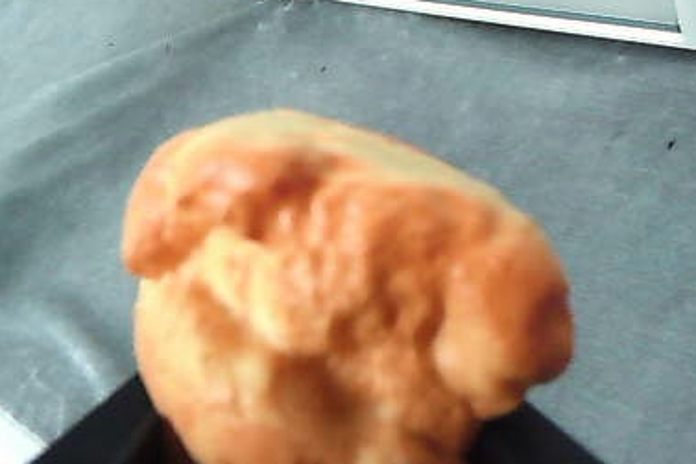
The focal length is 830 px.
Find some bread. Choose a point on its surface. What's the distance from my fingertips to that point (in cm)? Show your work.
Where the fingertips would meet: pixel (315, 363), depth: about 12.3 cm
Bread: pixel (340, 341), depth: about 8.1 cm
Ahead = object depth - fingertip depth = 8.1 - 12.3 = -4.2 cm
Right of the fingertips: about 0.2 cm
Down from the fingertips: about -1.2 cm
Distance = sqrt(ahead^2 + right^2 + down^2) = sqrt((-4.2)^2 + 0.2^2 + (-1.2)^2) = 4.4 cm
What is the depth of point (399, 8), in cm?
48.6
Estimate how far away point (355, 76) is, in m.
0.496
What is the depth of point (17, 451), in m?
0.456
